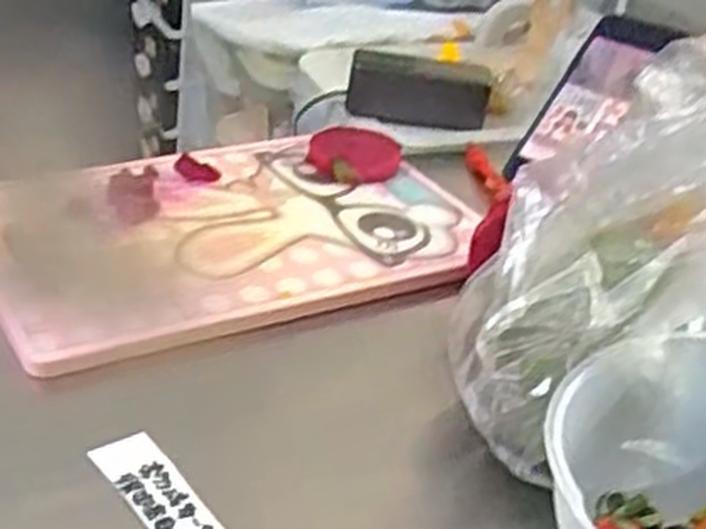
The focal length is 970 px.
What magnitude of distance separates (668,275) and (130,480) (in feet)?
0.904

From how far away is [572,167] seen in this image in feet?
1.619

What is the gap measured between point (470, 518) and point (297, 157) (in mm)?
370

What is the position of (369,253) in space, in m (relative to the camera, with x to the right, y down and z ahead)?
(0.010, -0.007, 0.686)

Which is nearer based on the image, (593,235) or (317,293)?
(593,235)

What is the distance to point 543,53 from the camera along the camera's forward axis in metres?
1.008

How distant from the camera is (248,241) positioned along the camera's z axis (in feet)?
2.205

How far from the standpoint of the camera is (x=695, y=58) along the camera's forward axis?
1.699ft

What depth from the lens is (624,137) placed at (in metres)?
0.485

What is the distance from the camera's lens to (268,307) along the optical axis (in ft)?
2.004

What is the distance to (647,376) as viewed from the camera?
0.480m

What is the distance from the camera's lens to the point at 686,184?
49.7cm

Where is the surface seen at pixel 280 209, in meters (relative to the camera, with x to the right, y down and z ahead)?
(-0.055, -0.040, 0.721)

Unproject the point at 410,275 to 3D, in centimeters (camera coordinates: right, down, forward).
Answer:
(3.7, 0.9, 67.0)

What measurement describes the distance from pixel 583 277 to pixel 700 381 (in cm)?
7.9

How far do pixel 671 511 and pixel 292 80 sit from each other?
723 millimetres

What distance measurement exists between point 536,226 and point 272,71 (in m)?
0.710

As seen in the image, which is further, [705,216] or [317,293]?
[317,293]

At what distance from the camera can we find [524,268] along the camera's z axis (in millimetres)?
491

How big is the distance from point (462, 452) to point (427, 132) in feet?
1.462
